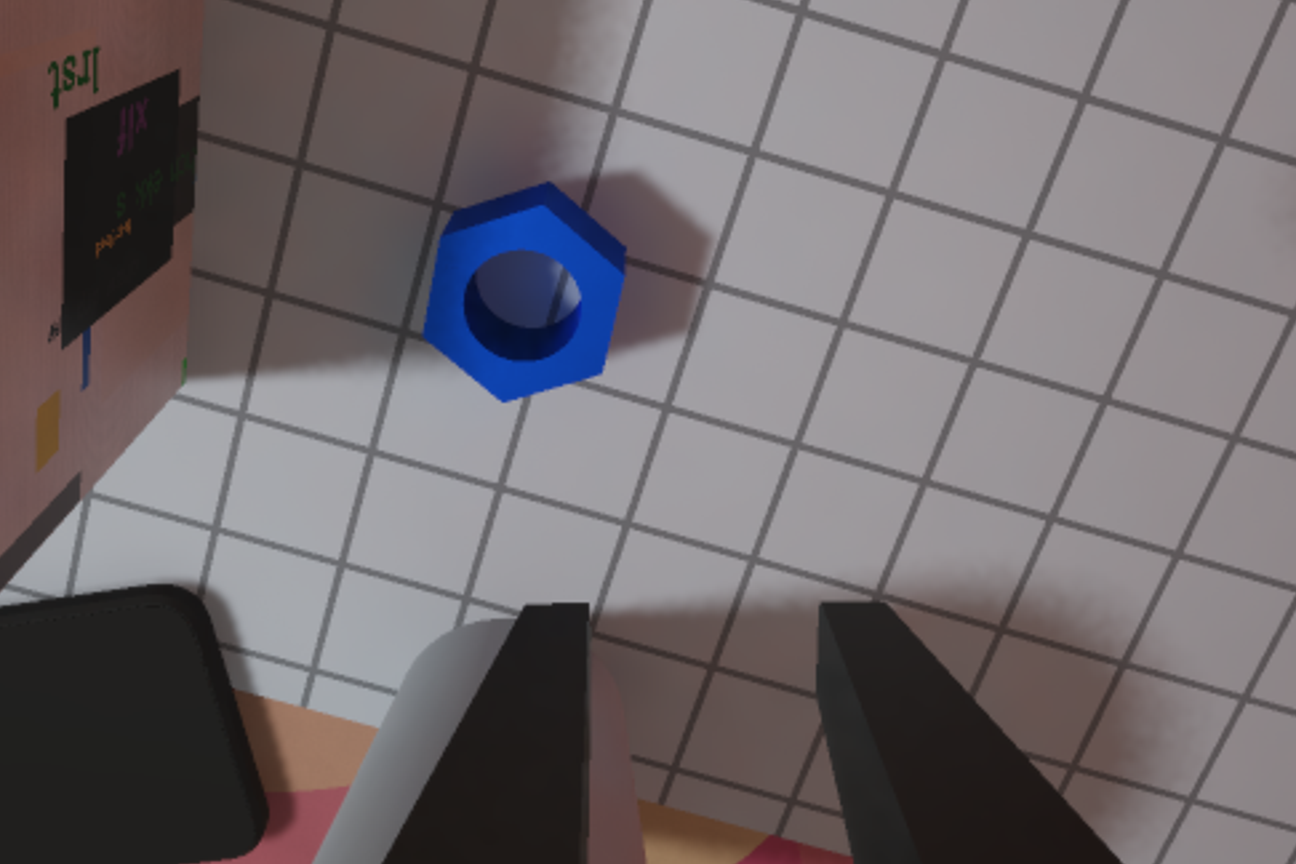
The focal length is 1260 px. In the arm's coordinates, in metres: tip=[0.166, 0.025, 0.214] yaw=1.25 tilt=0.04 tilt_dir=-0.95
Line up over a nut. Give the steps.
Nut: at (510, 345)
Spot straight below the gripper: (674, 271)
Offset right in the picture ≈ -0.035 m
Offset up in the picture ≈ -0.013 m
Picture right, in the arm's axes = (cos(yaw), sin(yaw)) = (cos(1.25), sin(1.25)) = (0.315, 0.949)
Picture up, in the arm's axes = (-sin(yaw), cos(yaw)) = (-0.949, 0.315)
Move = offset right · picture right + offset up · picture up = -0.035 · (0.315, 0.949) + (-0.013) · (-0.949, 0.315) = (0.001, -0.037) m
New position = tip + move = (0.166, 0.025) + (0.001, -0.037) = (0.167, -0.012) m
Length of the move = √(0.001² + (-0.037)²) = 0.037 m
Already lined up (within 0.02 m)? 0.037 ≥ 0.02, so no
